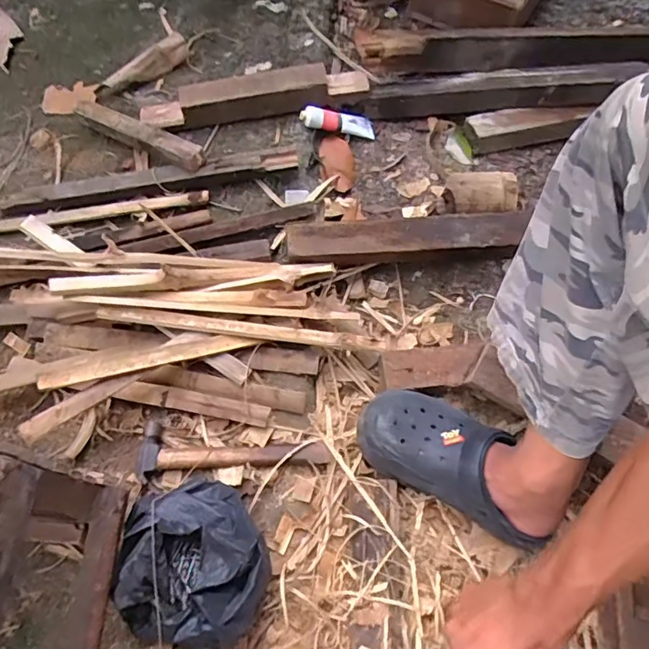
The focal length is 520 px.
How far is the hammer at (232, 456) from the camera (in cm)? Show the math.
Edges: (134, 468), (327, 447)
Real size across the line of sight ≈ 25.0 cm
Size in the image = √((327 - 134)² + (468 - 447)²) = 194 px
Distance from the camera = focal length · real size / size in the image = 520 · 25.0 / 194 = 67.0 cm
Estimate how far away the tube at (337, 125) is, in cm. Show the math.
Edges: (299, 114), (374, 130)
Real size across the line of sight ≈ 13.5 cm
Size in the image = √((374 - 299)² + (130 - 114)²) = 77 px
Distance from the camera = focal length · real size / size in the image = 520 · 13.5 / 77 = 91.2 cm
